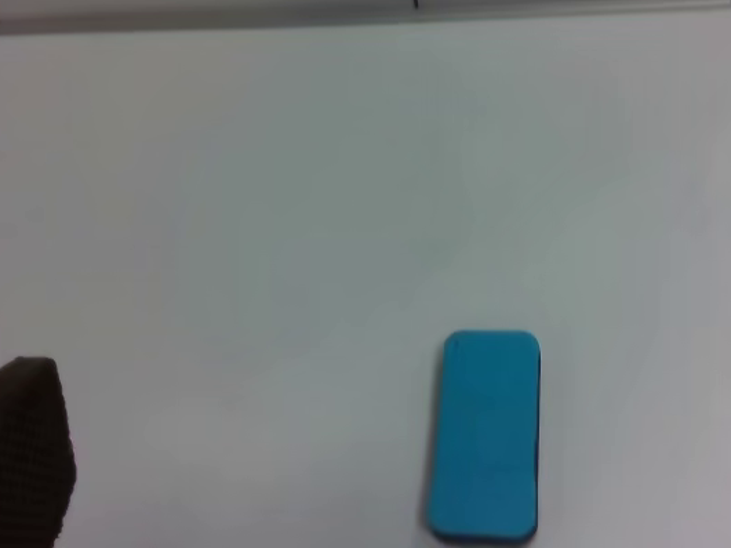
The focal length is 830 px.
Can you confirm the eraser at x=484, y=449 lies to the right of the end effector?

Yep

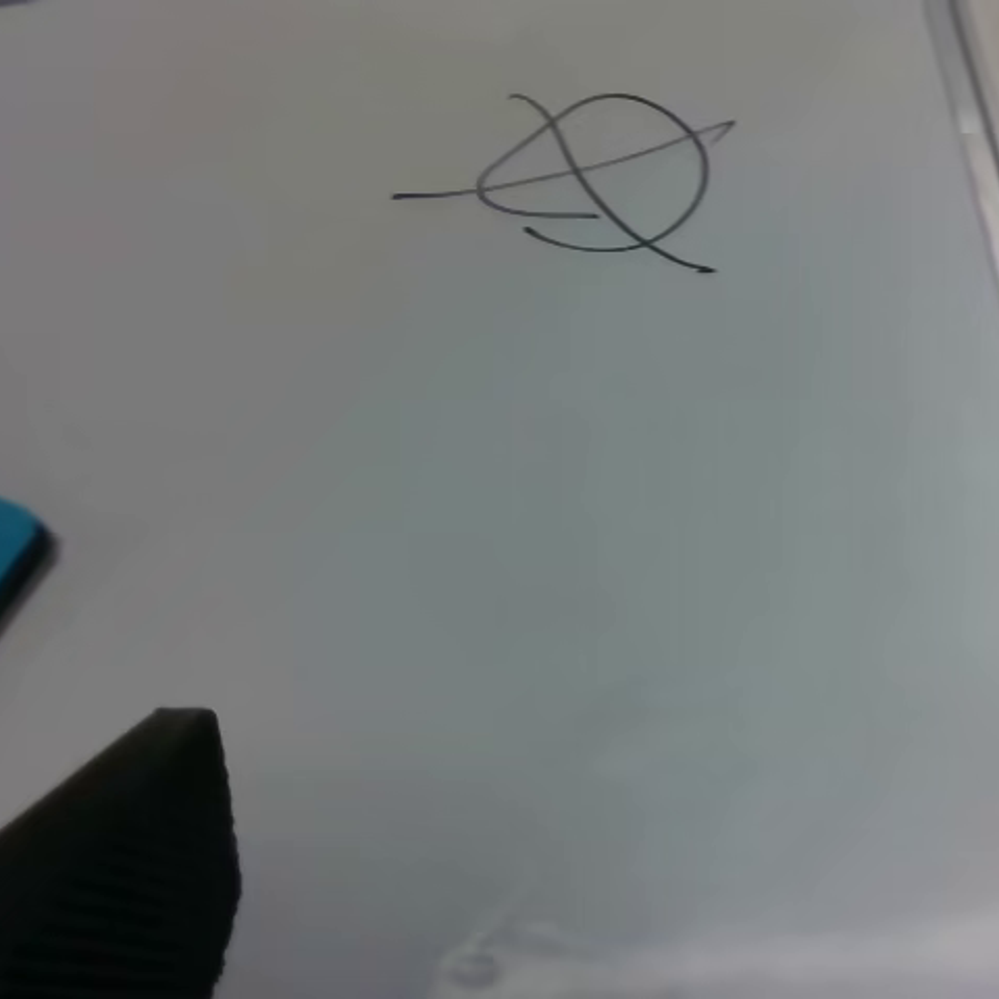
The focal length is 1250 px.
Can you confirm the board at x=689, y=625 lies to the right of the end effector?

Yep

